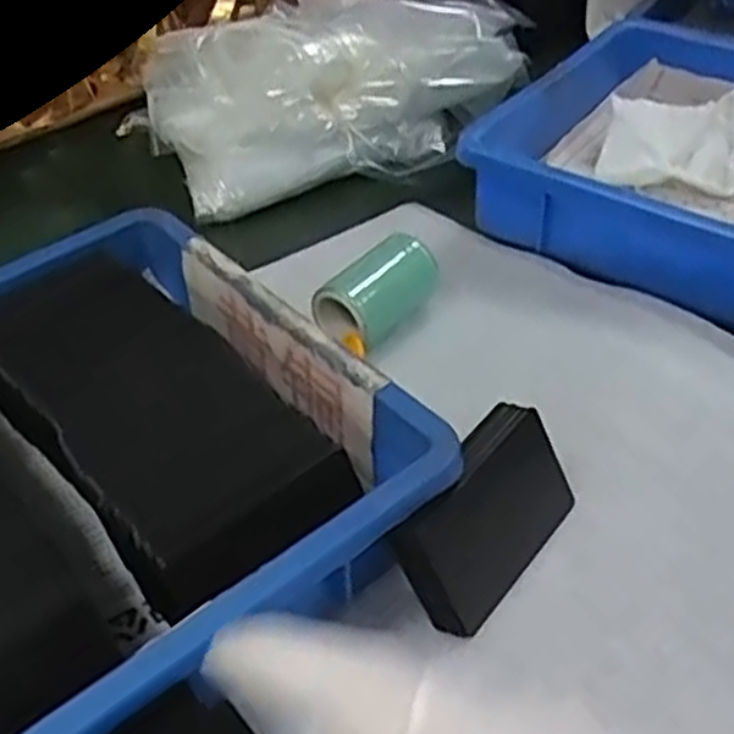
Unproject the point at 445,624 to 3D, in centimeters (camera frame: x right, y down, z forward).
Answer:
(3.1, 10.2, 34.1)

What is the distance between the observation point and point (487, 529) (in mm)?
353

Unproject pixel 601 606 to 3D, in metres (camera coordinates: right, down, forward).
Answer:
(0.097, 0.099, 0.357)

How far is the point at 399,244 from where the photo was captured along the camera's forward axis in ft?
1.529

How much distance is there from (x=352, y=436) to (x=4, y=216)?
347mm

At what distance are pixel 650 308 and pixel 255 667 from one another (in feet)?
1.049

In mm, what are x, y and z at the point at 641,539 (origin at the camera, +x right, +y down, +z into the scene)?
(120, 75, 377)

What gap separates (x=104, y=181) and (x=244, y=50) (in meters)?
0.135

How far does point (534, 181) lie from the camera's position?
0.479m

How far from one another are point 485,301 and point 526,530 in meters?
0.159

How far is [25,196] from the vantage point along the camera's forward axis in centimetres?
60.9

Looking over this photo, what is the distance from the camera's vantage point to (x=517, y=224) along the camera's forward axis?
1.662 feet

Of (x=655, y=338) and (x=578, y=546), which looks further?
(x=655, y=338)

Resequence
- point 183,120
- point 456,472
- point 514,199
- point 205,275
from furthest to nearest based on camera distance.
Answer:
point 183,120 → point 514,199 → point 205,275 → point 456,472

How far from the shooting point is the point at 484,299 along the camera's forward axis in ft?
1.586

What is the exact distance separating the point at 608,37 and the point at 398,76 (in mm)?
169

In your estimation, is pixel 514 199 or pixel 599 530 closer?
pixel 599 530

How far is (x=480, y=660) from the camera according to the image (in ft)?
1.094

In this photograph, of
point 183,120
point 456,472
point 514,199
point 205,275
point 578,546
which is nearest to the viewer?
point 456,472

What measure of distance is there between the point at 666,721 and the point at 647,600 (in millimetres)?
57

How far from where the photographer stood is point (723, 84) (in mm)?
597

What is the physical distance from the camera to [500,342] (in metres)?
0.458

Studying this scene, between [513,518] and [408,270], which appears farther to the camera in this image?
[408,270]
